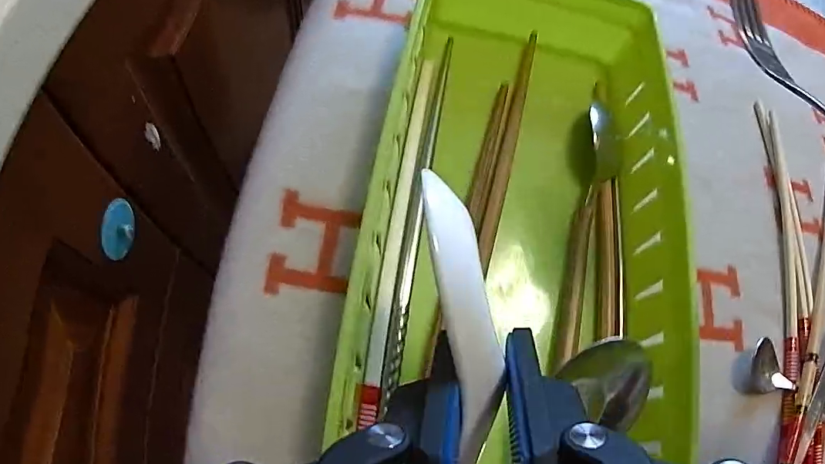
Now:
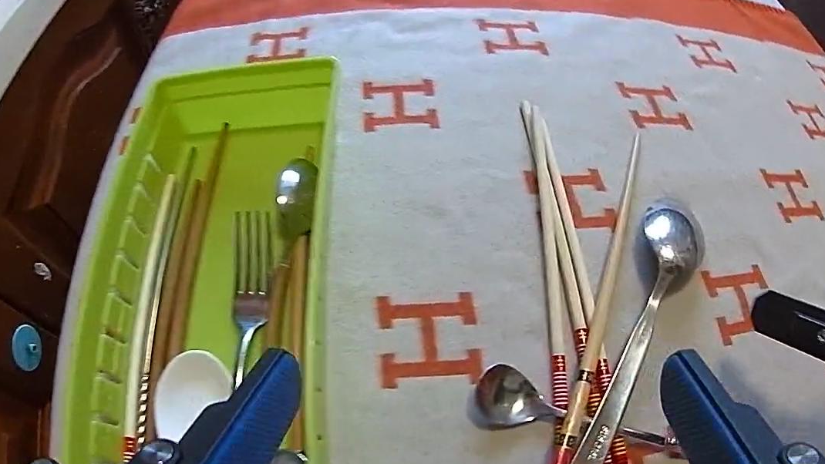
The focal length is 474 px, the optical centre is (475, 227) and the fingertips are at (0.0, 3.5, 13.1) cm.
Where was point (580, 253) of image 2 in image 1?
[804, 252]
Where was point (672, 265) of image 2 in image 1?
out of view
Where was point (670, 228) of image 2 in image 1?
out of view
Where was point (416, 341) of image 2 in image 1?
[699, 305]
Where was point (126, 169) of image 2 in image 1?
[414, 42]
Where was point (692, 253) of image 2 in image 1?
out of view
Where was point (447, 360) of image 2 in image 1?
[720, 326]
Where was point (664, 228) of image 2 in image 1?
out of view
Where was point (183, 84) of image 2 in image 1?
out of view
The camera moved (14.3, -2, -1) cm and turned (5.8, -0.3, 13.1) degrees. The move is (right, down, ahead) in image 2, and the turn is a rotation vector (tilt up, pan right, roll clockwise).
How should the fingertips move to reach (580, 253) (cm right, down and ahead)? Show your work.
In image 1: (804, 252)
Lens distortion: too large to triangulate
Estimated depth ~ 24.0 cm
Right of the camera = (x - centre x) * depth / focal length = (580 - 475) * 24.0 / 474 = 5.3 cm
Down from the camera = (y - centre y) * depth / focal length = (253 - 227) * 24.0 / 474 = 1.3 cm
Offset = (right, down, depth) - fingertips = (5.3, 1.3, 24.0) - (0.0, 3.5, 13.1) = (5.3, -2.2, 10.9) cm
Between the fingers? no
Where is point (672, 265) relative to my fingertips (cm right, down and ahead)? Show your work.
In image 1: out of view, so can't triangulate
Estimated depth ~ 23.4 cm
Right of the camera ~ 10.4 cm
Down from the camera ~ 2.0 cm
Offset = (right, down, depth) - fingertips = (10.4, 2.0, 23.4) - (0.0, 3.5, 13.1) = (10.4, -1.5, 10.3) cm
Between the fingers? no
